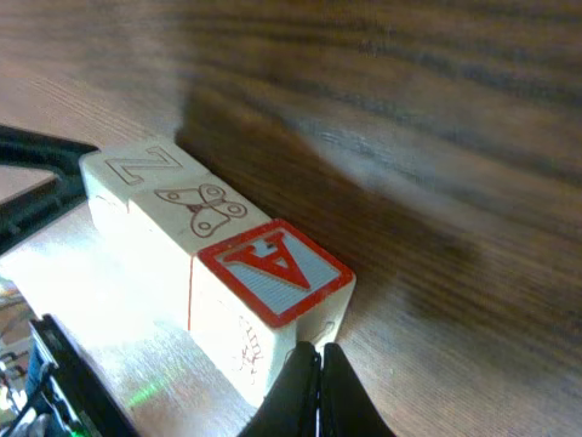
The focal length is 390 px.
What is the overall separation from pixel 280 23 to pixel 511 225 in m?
0.07

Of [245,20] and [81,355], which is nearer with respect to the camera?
[245,20]

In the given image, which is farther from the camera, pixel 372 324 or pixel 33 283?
pixel 33 283

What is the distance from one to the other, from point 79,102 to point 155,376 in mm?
170

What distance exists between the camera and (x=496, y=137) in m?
0.07

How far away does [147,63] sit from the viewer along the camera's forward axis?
14.8 centimetres

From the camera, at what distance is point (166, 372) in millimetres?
238

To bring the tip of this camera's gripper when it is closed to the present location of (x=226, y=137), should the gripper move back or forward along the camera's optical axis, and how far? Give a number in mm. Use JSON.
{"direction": "forward", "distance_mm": 30}

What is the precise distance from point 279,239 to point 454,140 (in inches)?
2.07

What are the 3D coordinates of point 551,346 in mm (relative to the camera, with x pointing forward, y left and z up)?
(70, -49, -24)

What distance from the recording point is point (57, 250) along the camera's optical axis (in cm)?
35.4

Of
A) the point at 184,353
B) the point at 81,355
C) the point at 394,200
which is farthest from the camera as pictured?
the point at 81,355

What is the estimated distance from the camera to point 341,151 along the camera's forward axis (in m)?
0.09

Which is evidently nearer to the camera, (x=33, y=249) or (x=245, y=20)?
(x=245, y=20)

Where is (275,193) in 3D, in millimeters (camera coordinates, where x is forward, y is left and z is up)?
(115, 4, 7)

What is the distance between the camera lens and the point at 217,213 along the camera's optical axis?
0.378ft

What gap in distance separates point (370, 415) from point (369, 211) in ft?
0.15

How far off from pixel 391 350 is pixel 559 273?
0.05 meters

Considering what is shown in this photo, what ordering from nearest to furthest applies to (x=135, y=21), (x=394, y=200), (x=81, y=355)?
1. (x=394, y=200)
2. (x=135, y=21)
3. (x=81, y=355)

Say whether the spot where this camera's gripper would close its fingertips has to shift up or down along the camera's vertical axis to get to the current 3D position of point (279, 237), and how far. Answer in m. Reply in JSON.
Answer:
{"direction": "up", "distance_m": 0.029}

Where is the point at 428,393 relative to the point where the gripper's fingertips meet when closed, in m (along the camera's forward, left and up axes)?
(0.000, -0.028, -0.009)

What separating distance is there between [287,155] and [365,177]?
2.6 cm

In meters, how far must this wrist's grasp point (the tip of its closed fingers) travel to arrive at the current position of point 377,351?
0.02

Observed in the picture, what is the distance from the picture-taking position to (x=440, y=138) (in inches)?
2.92

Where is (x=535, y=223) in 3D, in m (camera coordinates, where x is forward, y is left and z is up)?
(0.066, -0.043, -0.001)

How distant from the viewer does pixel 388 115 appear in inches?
3.19

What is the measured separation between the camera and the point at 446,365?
0.09 m
